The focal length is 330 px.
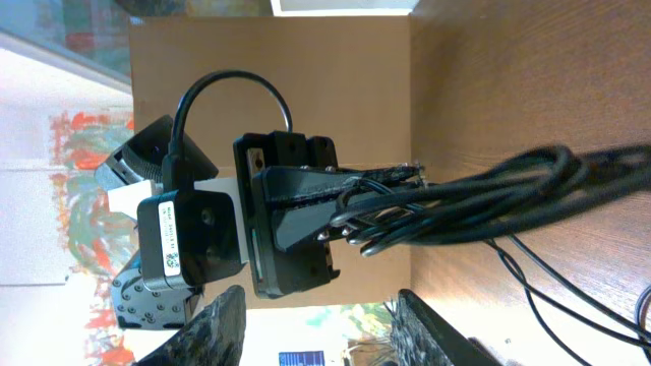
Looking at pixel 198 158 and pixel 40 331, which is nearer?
pixel 198 158

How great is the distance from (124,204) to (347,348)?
2.535m

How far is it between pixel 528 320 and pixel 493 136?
27.8 centimetres

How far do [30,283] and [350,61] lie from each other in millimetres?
2861

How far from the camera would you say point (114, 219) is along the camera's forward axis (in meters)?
2.387

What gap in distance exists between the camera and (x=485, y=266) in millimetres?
566

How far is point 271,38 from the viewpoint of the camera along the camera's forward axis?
88.3 centimetres

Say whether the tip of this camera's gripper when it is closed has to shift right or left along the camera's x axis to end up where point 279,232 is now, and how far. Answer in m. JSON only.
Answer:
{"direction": "left", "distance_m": 0.024}

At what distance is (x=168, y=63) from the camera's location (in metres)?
0.877

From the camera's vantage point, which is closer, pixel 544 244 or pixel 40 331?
pixel 544 244

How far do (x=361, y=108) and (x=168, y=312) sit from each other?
2.466 ft

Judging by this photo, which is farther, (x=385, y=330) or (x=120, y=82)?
(x=385, y=330)

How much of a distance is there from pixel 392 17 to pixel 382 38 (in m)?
0.061

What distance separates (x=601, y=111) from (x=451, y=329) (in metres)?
0.389

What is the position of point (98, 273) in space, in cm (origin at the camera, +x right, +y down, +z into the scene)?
(-164.8, 66.9, 240.0)

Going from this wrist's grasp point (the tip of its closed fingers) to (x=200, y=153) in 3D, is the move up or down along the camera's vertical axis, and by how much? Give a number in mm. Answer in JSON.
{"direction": "up", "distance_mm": 58}

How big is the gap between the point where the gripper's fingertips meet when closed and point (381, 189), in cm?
7.6

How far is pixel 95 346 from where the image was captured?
95.34 inches

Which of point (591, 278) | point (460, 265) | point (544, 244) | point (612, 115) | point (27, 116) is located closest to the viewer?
point (612, 115)

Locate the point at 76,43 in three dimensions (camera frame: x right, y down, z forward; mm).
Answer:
(-1692, -961, 2248)

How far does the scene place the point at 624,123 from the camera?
1.031 feet

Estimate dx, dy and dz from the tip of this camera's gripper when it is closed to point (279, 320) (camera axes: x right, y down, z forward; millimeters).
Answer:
(-331, 1013, 2407)

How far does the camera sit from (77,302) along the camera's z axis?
7.875 feet

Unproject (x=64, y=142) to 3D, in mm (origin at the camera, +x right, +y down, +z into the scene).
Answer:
(-1845, -286, 2336)

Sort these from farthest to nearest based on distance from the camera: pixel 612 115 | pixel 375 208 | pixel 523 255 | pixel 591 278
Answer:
pixel 523 255 > pixel 591 278 > pixel 612 115 > pixel 375 208

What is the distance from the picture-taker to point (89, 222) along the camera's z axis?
237.8cm

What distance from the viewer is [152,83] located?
0.879 metres
